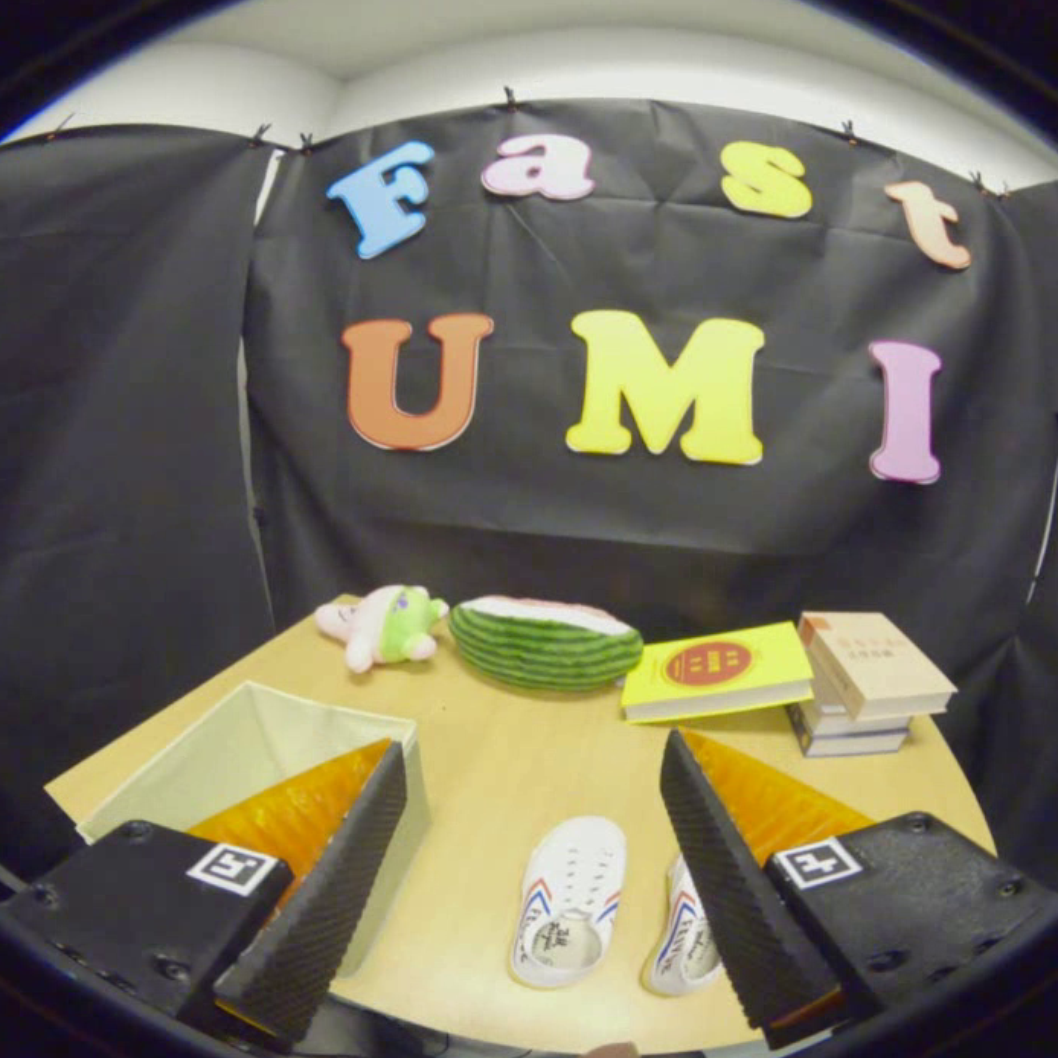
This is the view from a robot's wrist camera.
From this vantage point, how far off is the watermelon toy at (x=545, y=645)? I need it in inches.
~26.4 inches

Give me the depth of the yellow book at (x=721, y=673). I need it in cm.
~63.4 centimetres

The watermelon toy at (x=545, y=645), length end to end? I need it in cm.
~28.6 centimetres

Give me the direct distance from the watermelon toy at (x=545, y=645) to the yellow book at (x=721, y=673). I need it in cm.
~25.8 centimetres

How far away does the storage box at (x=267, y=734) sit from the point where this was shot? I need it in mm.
~413 millimetres

